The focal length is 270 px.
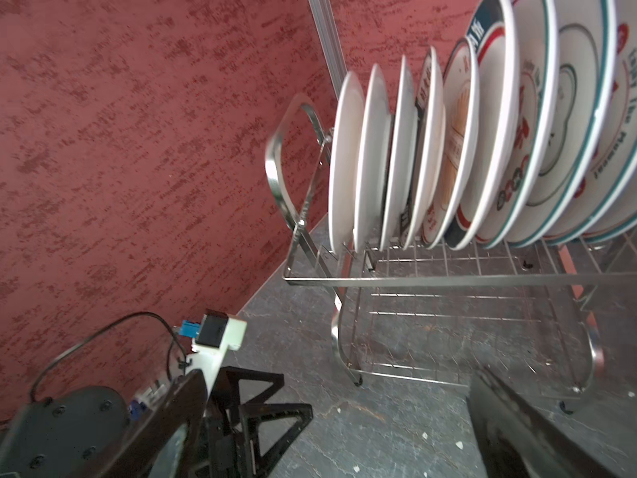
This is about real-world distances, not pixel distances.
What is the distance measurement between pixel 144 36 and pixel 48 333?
0.495 meters

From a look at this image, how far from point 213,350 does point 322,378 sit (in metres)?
0.304

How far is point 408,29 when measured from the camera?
1.720ft

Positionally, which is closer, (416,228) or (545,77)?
(545,77)

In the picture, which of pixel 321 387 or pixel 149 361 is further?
pixel 149 361

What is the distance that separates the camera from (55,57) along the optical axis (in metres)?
0.391

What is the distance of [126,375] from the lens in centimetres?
60.9

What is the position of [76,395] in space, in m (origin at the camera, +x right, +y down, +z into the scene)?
(-0.180, 0.109, 0.215)

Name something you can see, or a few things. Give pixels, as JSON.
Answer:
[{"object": "plates", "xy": [494, 124]}]

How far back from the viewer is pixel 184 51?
48.5 cm

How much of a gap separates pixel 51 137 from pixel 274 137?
0.375 metres

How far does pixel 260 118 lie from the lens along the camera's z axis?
2.031ft

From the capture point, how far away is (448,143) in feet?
0.749

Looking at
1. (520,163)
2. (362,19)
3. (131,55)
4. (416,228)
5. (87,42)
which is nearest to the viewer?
(520,163)

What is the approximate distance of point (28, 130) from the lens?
398mm

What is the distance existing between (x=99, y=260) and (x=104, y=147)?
18.7 cm

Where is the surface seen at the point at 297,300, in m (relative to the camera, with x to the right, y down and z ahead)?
(-0.049, 0.138, 0.654)

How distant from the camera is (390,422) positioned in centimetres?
43.7
